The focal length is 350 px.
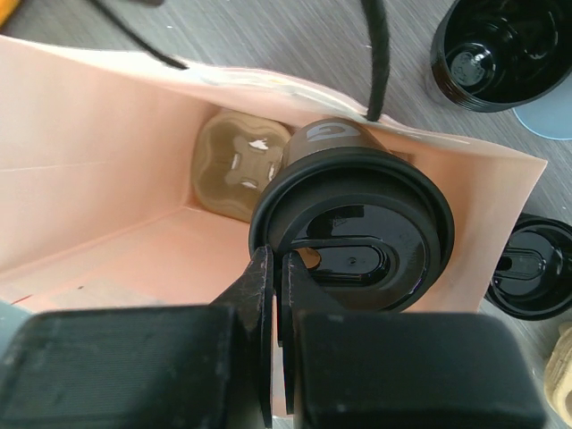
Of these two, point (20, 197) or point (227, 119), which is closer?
point (20, 197)

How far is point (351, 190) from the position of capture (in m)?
0.126

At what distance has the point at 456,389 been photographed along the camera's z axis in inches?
1.17

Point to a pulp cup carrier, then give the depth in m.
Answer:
(240, 167), 0.400 m

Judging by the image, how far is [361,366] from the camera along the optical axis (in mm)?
31

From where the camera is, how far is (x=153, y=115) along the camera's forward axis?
300 millimetres

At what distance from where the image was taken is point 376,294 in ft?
0.482

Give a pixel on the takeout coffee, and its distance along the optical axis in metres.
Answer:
(352, 234), 0.135 metres

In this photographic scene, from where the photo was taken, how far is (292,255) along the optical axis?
0.427 feet

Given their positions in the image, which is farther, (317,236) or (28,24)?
(28,24)

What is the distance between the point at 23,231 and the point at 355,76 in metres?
0.317

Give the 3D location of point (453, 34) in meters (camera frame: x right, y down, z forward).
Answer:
(0.139, -0.150, 0.290)

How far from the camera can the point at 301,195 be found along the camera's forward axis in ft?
0.440

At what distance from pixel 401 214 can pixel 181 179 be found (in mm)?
306

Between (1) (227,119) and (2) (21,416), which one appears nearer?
(2) (21,416)

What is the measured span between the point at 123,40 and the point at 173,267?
29.2cm

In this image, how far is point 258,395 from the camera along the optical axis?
0.067 m

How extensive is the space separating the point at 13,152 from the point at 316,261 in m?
0.177

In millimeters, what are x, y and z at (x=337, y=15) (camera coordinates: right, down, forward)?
(51, -204, 356)
